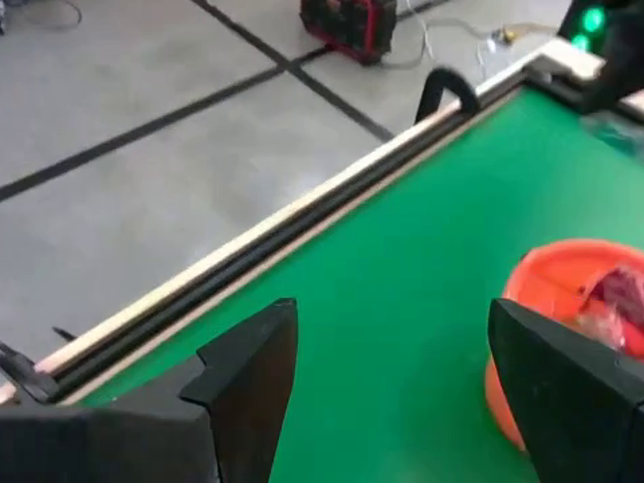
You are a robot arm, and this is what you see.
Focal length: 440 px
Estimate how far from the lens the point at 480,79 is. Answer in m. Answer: 2.211 meters
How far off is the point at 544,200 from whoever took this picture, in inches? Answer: 20.8 inches
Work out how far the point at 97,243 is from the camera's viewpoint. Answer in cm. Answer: 157.1 centimeters
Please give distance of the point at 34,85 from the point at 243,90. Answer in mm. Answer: 938 millimeters
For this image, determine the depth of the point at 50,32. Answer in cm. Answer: 234.2 centimeters
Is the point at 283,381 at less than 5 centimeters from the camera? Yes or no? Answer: No
